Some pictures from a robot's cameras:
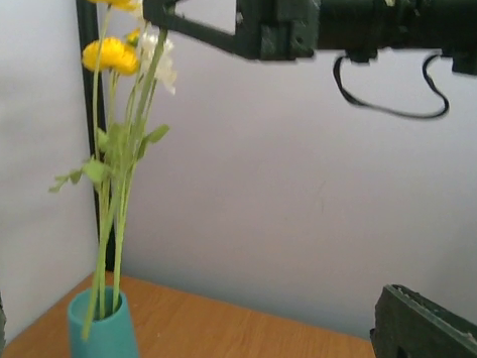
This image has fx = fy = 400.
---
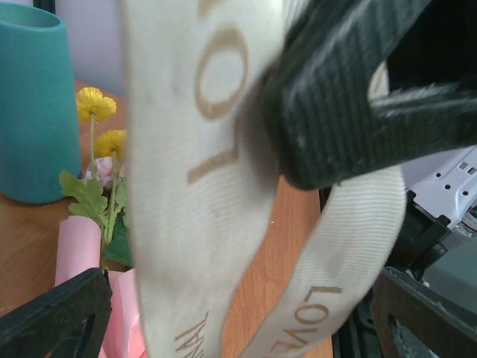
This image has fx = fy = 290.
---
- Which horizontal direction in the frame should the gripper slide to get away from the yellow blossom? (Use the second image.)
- Right.
